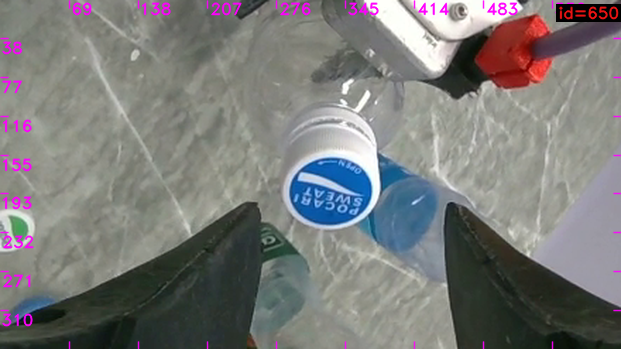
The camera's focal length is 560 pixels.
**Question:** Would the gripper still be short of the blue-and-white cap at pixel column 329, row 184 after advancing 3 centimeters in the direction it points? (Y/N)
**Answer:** N.

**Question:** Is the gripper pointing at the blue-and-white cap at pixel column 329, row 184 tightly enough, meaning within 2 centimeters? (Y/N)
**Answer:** Y.

